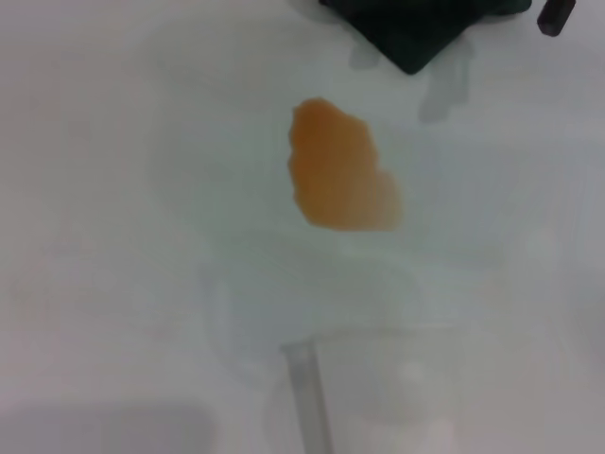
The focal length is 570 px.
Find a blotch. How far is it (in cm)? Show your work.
Location: (337, 180)
Edges: (288, 164), (378, 164)
Span in the image = 378 - 288 = 90 px
Real span ~ 5.5 cm
Distance from the camera = focal length * real span / span in the image = 570 * 5.5 / 90 = 34.8 cm
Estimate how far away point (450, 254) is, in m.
0.33
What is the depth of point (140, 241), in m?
0.31
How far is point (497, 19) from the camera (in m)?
0.40
